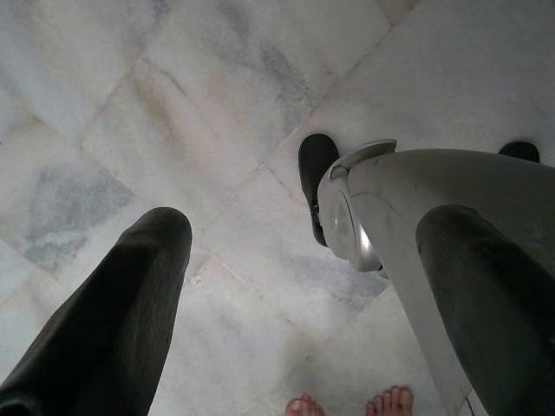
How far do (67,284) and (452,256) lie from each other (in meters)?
0.726

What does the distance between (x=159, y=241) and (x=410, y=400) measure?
707mm

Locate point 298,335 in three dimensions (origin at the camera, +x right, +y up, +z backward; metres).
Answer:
(0.033, -0.237, -0.642)

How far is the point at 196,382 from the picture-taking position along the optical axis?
0.671 m

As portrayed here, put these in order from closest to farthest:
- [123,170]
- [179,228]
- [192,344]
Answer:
[179,228], [123,170], [192,344]

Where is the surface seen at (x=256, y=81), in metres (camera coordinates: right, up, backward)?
(-0.039, 0.196, -0.558)

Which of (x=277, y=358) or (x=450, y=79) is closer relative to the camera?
(x=450, y=79)

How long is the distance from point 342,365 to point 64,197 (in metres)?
0.581

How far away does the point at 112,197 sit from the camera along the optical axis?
610 millimetres

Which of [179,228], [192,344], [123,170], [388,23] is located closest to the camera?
[179,228]

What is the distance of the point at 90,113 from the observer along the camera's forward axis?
0.582m

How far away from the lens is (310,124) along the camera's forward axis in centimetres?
56.7

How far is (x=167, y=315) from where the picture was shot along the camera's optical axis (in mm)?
81

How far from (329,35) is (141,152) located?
0.356m

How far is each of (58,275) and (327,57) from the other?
60.7 cm

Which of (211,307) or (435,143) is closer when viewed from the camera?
(435,143)

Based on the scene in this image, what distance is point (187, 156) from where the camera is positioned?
0.588 m

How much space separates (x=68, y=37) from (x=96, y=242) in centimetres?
34.0

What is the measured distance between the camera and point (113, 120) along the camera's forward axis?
582 millimetres

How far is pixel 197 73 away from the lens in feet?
1.837

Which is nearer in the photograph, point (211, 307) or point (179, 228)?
point (179, 228)

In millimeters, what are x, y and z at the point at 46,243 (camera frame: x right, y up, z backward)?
(-424, -69, -635)

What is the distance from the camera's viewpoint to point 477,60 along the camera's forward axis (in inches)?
21.09
